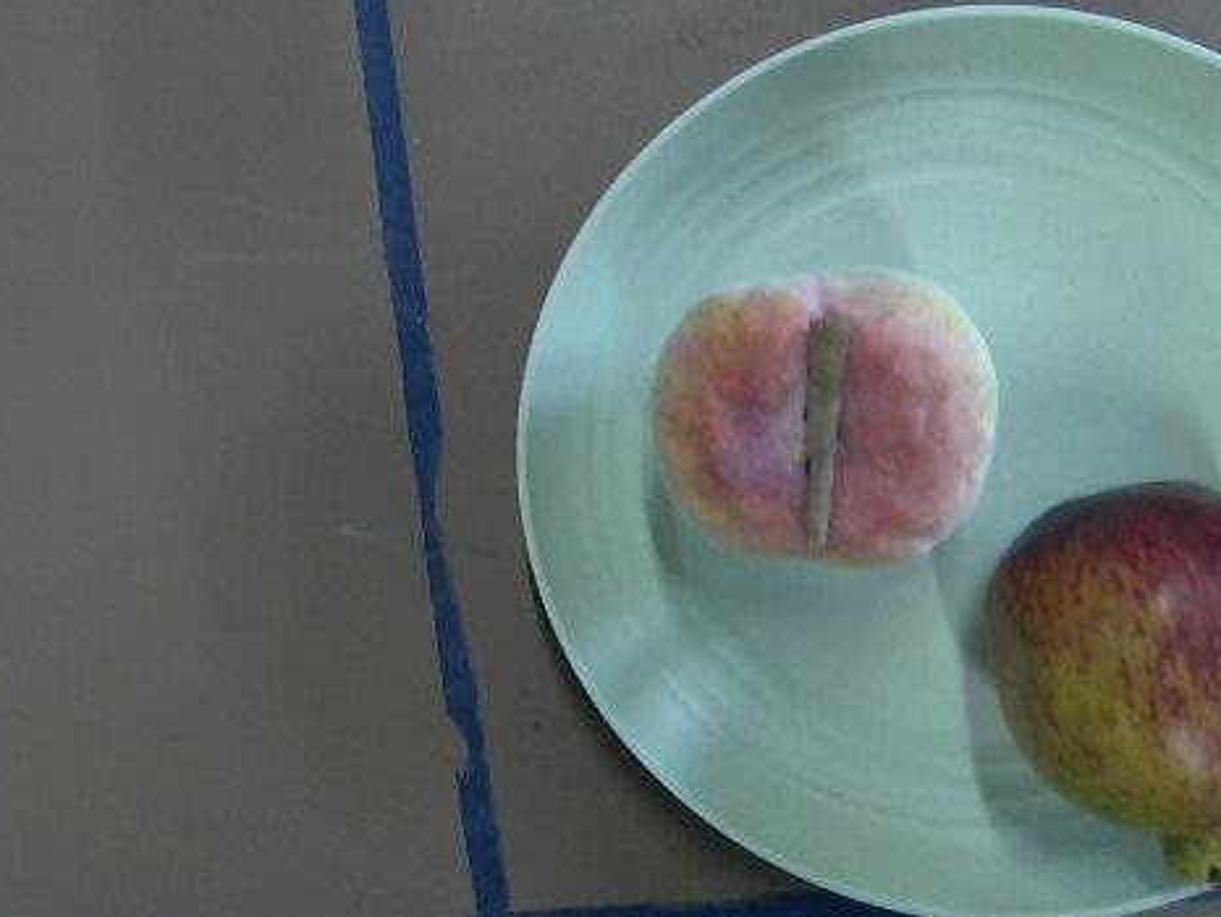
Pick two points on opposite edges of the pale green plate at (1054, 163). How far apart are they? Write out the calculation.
Actual size ~ 22.2 cm
Opposite edges: (893, 19), (893, 905)
Apparent size = 905 - 19 = 886 px
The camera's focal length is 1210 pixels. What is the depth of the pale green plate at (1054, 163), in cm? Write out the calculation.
Distance from the camera = focal length * actual size / apparent size = 1210 * 22.2 / 886 = 30.3 cm
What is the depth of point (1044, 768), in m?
0.273
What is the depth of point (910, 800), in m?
0.315
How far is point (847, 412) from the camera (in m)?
0.265
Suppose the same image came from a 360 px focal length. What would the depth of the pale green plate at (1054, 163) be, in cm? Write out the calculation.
Distance from the camera = focal length * actual size / apparent size = 360 * 22.2 / 886 = 9.0 cm
